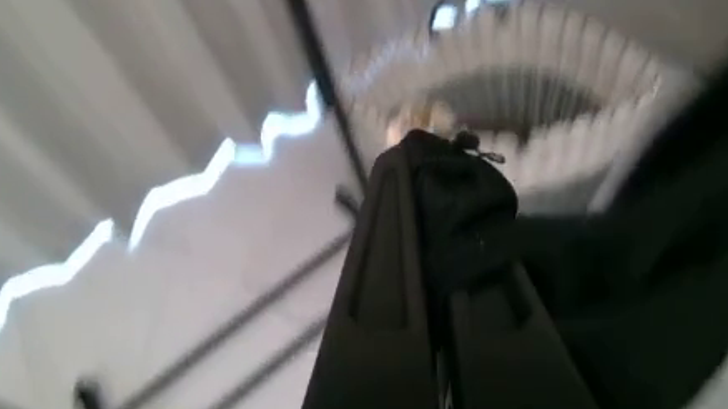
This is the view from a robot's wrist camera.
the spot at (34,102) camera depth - 1.17 metres.
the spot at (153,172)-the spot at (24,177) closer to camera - The spot at (24,177).
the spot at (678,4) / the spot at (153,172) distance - 1.44 metres.
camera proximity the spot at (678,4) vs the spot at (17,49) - The spot at (17,49).
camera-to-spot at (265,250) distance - 1.33 metres.
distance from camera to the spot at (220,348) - 1.20 metres.
